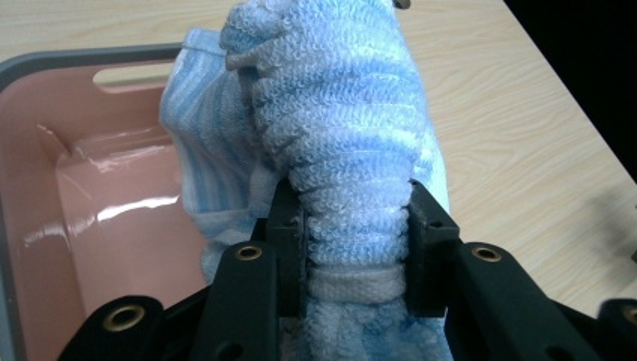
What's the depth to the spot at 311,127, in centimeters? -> Depth: 8.2 cm.
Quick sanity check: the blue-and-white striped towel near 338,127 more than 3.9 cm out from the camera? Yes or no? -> Yes
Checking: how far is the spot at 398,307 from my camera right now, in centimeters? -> The camera is 8.3 cm from the spot at 398,307.
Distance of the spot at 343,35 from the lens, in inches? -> 3.3 in, roughly.
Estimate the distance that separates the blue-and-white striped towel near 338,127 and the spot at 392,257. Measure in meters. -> Just about 0.036 m.
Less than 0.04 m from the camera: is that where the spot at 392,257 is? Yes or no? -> No
